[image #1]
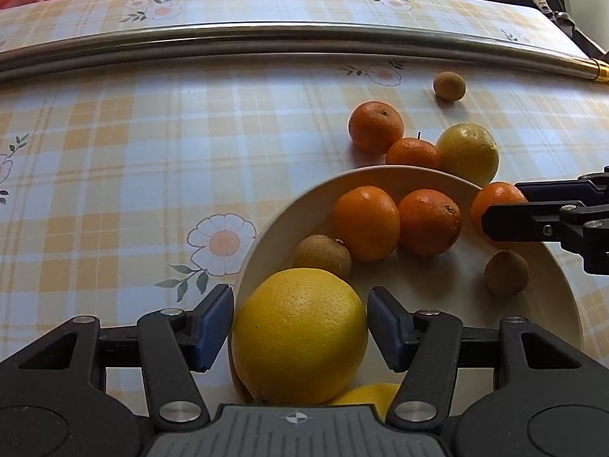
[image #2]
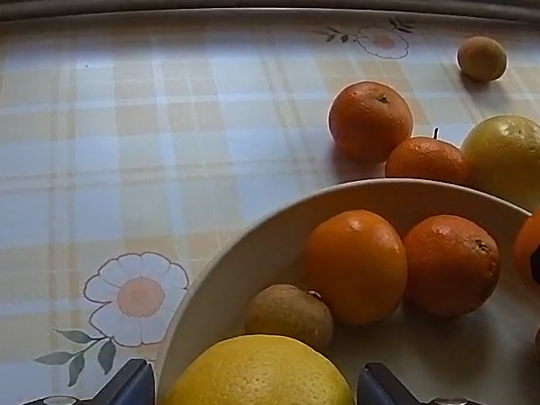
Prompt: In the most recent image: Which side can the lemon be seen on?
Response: Right

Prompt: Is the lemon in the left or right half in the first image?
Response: Right

